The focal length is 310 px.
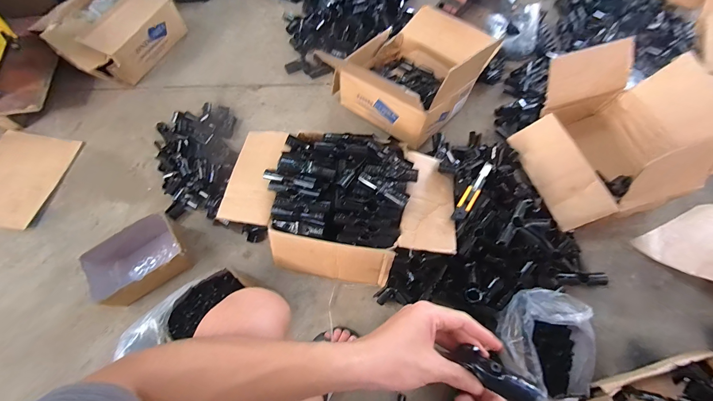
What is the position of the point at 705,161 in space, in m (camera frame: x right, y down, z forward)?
(0.900, -0.100, 0.789)

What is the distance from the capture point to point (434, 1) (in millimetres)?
1304

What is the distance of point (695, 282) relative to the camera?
0.81 meters

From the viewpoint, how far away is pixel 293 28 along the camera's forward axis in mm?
1160

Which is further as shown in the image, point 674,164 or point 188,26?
point 188,26

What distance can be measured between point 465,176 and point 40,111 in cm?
134.8

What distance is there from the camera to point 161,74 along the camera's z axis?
1085mm

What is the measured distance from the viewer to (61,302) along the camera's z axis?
797 millimetres

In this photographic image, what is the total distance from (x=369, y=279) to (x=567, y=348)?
1.616 ft

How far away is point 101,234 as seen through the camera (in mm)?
861

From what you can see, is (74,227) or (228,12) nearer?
(74,227)

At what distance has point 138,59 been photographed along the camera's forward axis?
1034 mm

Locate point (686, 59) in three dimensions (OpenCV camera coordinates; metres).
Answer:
(0.922, -0.394, 0.855)

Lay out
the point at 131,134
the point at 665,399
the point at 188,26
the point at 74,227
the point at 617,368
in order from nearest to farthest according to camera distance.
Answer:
the point at 665,399 → the point at 617,368 → the point at 74,227 → the point at 131,134 → the point at 188,26

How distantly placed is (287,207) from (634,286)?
3.088ft

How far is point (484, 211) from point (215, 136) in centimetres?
80.7

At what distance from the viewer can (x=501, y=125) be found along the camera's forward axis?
1.02 metres

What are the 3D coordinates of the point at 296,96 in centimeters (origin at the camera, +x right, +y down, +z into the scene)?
(-20.8, -35.8, 105.6)

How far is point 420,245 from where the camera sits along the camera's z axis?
2.371 feet

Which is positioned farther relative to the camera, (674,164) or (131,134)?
(131,134)

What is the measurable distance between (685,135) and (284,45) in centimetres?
131.5

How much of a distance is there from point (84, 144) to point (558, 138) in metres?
1.42

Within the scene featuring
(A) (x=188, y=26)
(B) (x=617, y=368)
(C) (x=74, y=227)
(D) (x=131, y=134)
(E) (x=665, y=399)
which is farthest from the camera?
(A) (x=188, y=26)
